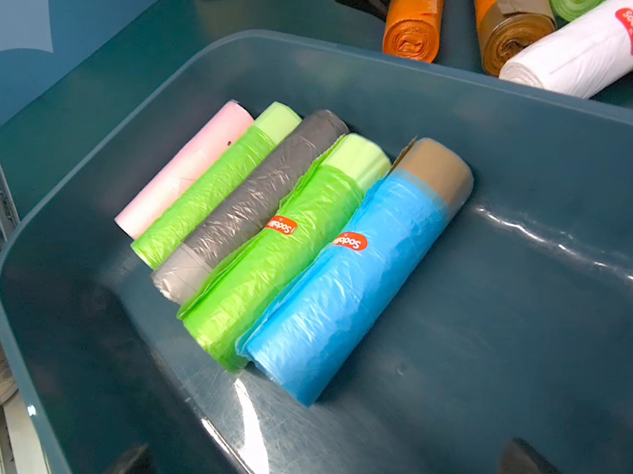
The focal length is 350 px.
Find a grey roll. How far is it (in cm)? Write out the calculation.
Pixel: (251, 203)
Opposite edges: (163, 294), (338, 118)
Span in the image = √((338 − 163)² + (294 − 118)²) = 248 px
Actual span ≈ 15.6 cm
Distance from the camera = focal length × actual span ÷ span in the image = 350 × 15.6 ÷ 248 = 22.0 cm
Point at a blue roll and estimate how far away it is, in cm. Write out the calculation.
Pixel: (299, 342)
Opposite edges: (270, 378), (449, 150)
Span in the image = √((449 − 270)² + (378 − 150)²) = 290 px
Actual span ≈ 14.8 cm
Distance from the camera = focal length × actual span ÷ span in the image = 350 × 14.8 ÷ 290 = 17.9 cm
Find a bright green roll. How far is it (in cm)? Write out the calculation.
Pixel: (275, 123)
Opposite edges: (142, 258), (290, 109)
Span in the image = √((290 − 142)² + (258 − 109)²) = 210 px
Actual span ≈ 14.7 cm
Distance from the camera = focal length × actual span ÷ span in the image = 350 × 14.7 ÷ 210 = 24.5 cm
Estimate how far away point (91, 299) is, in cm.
26.4
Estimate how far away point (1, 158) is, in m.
0.464
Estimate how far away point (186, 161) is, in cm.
27.3
